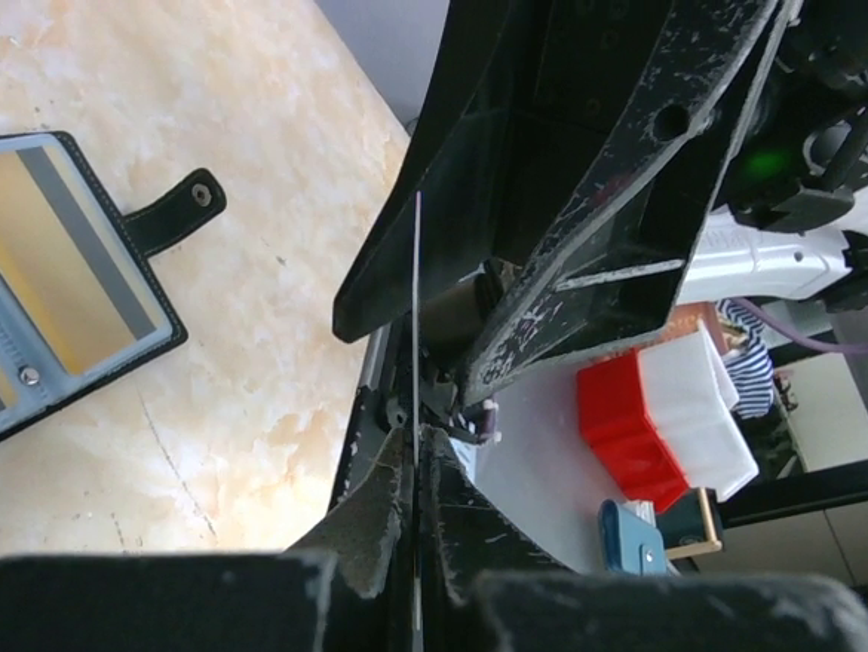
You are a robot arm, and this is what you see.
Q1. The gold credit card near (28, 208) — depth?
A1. Approximately 0.243 meters

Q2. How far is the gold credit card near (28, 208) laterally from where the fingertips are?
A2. Left 0.149 meters

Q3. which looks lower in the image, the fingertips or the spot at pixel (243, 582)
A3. The spot at pixel (243, 582)

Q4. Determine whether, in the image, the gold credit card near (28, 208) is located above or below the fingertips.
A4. Above

